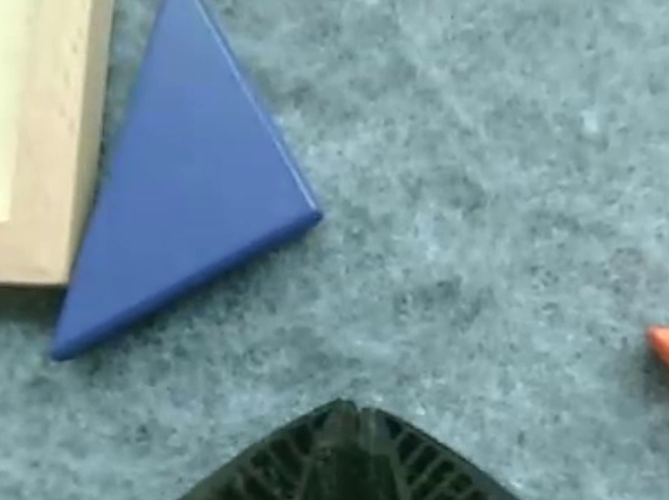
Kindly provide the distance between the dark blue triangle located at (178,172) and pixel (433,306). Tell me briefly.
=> It's about 0.046 metres.
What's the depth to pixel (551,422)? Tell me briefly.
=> About 0.126 metres from the camera.
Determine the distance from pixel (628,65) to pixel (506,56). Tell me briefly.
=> About 0.021 metres, straight-line.
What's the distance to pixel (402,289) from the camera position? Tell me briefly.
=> Estimated at 0.130 metres.
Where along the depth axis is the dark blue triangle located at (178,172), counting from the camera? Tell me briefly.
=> It's roughly 0.127 metres from the lens.
